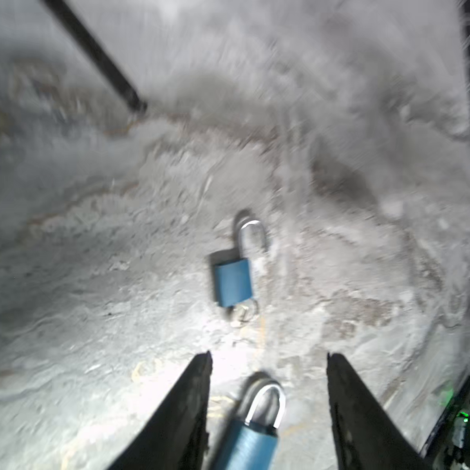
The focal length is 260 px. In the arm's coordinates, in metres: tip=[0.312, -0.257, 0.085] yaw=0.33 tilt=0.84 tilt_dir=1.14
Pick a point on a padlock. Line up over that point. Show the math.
Padlock: pixel (250, 443)
Spot straight below the gripper: (188, 324)
Error right in the image ≈ 0.036 m
Error up in the image ≈ -0.070 m
Image right, in the arm's axes = (cos(yaw), sin(yaw)) = (cos(0.33), sin(0.33)) = (0.946, 0.324)
Image up, in the arm's axes = (-sin(yaw), cos(yaw)) = (-0.324, 0.946)
Move = error right × image right + error up × image up = 0.036 × (0.946, 0.324) + (-0.070) × (-0.324, 0.946) = (0.057, -0.055) m
Goal = tip + move = (0.312, -0.257) + (0.057, -0.055) = (0.369, -0.312) m
Length of the move = √(0.057² + (-0.055)²) = 0.079 m
Lined up already (within 0.02 m)? 0.079 ≥ 0.02, so no
